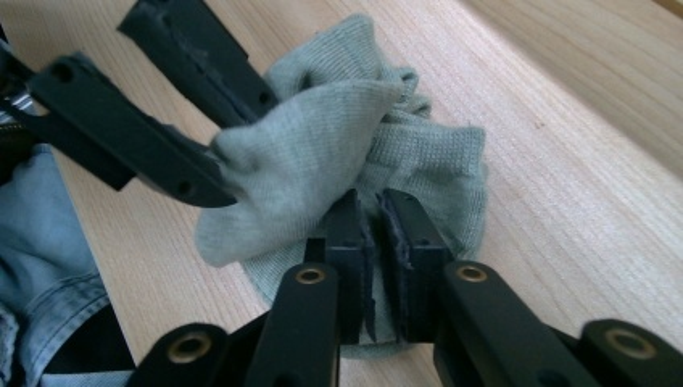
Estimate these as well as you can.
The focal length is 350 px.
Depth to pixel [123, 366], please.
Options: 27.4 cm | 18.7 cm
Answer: 18.7 cm
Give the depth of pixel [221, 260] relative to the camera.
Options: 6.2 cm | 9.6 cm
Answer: 9.6 cm
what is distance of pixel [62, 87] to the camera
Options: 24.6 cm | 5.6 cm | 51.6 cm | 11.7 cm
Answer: 5.6 cm
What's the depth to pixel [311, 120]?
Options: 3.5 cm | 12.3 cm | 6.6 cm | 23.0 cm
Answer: 6.6 cm
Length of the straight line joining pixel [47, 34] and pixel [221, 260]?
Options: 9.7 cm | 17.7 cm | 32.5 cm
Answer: 17.7 cm
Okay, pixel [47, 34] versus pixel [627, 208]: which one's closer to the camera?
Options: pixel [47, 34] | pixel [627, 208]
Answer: pixel [627, 208]
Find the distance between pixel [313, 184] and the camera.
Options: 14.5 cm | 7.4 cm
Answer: 7.4 cm
